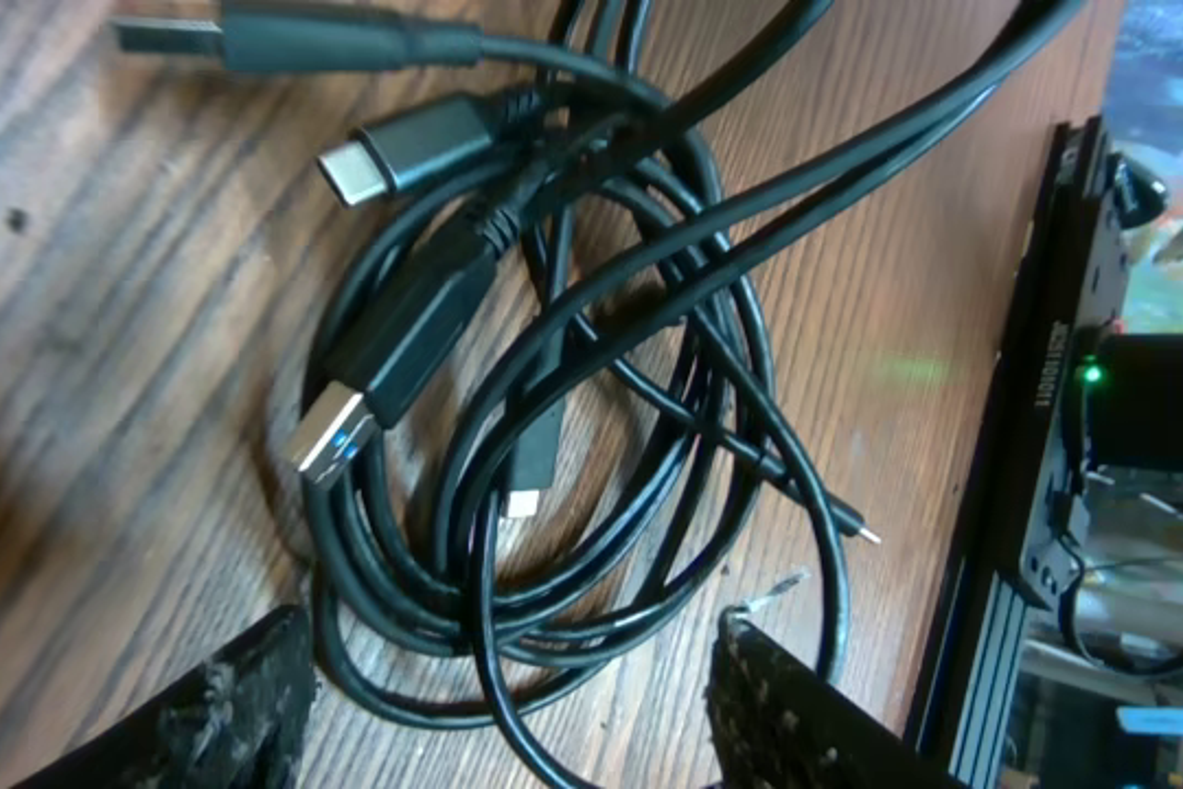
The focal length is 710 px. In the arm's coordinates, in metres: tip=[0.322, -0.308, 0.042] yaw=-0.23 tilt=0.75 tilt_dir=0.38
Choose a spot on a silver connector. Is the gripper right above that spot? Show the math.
Silver connector: at (336, 428)
Spot straight below the gripper: (367, 567)
Offset right in the image ≈ -0.013 m
Offset up in the image ≈ 0.028 m
Image right, in the arm's axes = (cos(yaw), sin(yaw)) = (cos(-0.23), sin(-0.23)) = (0.974, -0.228)
Image up, in the arm's axes = (-sin(yaw), cos(yaw)) = (0.228, 0.974)
Move = offset right × image right + offset up × image up = -0.013 × (0.974, -0.228) + 0.028 × (0.228, 0.974) = (-0.006, 0.030) m
Target = tip + move = (0.322, -0.308) + (-0.006, 0.030) = (0.316, -0.278) m
Length of the move = √((-0.006)² + 0.030²) = 0.031 m
Lined up (within 0.02 m)? 0.031 ≥ 0.02, so no
